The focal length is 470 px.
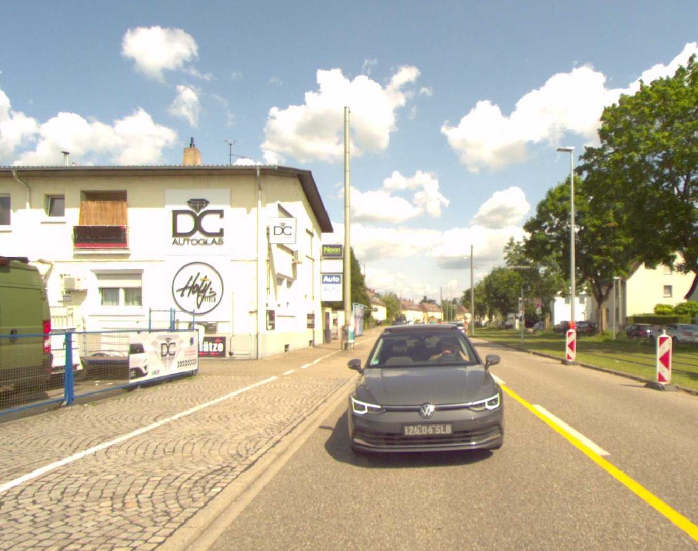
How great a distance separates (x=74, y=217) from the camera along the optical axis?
65.4 ft

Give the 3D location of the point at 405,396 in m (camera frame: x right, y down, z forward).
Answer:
(0.64, 1.32, 4.97)

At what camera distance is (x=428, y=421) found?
4541 mm

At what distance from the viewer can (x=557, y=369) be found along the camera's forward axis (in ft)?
49.7

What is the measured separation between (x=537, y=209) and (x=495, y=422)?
125ft

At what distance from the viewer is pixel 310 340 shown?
83.7ft

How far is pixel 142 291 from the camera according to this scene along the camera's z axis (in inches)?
761

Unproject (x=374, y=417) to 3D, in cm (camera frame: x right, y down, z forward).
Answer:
(28, 145, 467)

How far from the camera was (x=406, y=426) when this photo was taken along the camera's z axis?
15.0ft

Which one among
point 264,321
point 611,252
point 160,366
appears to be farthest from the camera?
point 611,252

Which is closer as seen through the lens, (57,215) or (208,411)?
(208,411)

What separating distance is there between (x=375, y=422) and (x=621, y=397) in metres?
6.83

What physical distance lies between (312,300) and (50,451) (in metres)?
20.1

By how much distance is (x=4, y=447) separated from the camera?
6580mm

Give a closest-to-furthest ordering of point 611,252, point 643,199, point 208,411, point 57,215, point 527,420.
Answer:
1. point 527,420
2. point 208,411
3. point 57,215
4. point 643,199
5. point 611,252

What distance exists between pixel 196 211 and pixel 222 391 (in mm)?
9885

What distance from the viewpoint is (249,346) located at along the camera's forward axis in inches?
725

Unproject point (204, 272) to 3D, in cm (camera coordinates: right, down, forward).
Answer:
(-526, -3, 1895)

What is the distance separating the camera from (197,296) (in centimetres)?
1892

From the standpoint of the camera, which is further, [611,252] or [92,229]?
[611,252]

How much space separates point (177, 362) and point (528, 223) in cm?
3550

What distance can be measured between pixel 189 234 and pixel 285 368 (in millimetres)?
6755
